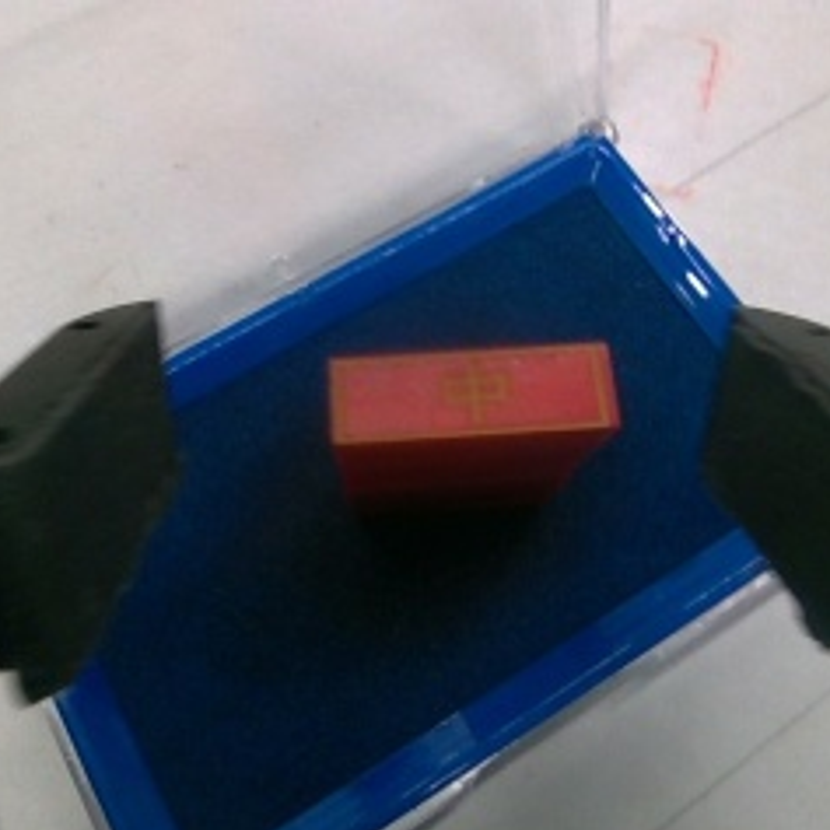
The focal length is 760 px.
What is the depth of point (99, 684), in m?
0.12
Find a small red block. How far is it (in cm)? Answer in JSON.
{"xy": [471, 418], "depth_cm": 9.1}
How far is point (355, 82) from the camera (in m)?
0.17
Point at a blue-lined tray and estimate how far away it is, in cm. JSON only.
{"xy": [625, 225], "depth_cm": 14.1}
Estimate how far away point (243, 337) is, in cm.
13.2
